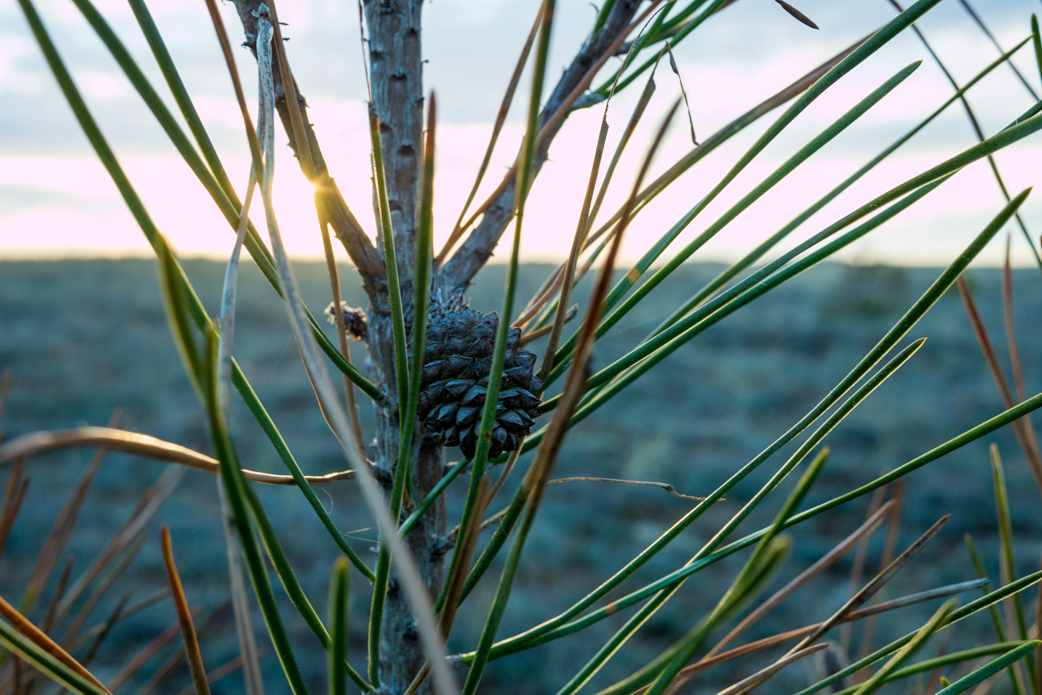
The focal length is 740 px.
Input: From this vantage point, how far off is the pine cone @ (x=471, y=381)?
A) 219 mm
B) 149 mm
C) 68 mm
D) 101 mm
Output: A) 219 mm
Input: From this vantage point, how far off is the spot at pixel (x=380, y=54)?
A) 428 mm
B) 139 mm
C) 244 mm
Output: C) 244 mm
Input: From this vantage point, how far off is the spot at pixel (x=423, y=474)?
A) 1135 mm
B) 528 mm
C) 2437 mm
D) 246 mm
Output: D) 246 mm
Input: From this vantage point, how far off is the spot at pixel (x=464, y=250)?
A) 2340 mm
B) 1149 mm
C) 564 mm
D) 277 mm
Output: D) 277 mm
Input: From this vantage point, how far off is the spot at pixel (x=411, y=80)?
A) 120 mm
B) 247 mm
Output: B) 247 mm
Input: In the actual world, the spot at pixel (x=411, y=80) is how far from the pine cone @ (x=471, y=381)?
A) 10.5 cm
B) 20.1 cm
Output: A) 10.5 cm
